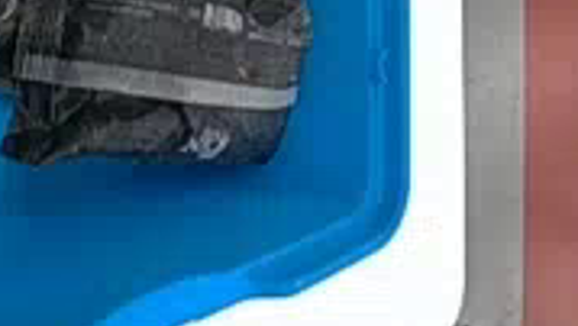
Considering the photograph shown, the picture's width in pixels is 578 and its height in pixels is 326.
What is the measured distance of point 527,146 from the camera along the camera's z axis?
2.258 meters

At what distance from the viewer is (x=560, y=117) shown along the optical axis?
240.4 cm

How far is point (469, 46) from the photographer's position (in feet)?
6.322

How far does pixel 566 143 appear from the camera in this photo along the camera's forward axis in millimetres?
2469

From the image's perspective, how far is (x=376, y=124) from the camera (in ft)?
0.929

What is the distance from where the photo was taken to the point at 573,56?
7.980 ft

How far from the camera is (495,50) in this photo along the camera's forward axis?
6.685ft

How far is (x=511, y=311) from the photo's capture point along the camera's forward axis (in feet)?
7.602
